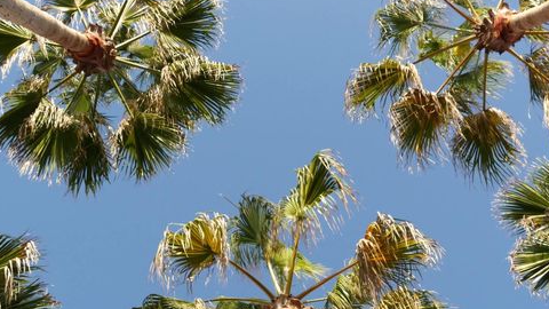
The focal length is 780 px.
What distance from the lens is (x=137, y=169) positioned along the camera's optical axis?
10595 mm

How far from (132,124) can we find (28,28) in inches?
107

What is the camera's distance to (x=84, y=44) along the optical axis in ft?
29.8

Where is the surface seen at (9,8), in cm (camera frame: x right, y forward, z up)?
(-256, 753, 141)

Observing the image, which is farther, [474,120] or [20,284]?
[474,120]

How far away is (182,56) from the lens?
35.6 ft

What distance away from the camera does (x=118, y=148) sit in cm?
1072

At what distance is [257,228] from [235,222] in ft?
1.11

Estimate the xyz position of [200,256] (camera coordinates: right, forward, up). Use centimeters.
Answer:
(-84, 887, -117)

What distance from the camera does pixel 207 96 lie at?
10.7 meters

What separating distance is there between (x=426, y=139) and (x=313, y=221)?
1817 millimetres

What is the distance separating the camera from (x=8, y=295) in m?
7.97

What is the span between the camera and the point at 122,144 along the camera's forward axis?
10.7 m

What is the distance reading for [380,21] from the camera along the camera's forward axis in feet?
38.6

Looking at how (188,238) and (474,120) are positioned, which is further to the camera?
(474,120)

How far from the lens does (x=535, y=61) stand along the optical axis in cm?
1064

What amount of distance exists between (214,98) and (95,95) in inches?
64.6

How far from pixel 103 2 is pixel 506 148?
5901mm

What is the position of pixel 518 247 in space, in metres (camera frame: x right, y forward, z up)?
(3.27, 10.37, -1.25)

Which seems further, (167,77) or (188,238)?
(167,77)

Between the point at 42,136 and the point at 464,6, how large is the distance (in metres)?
6.26
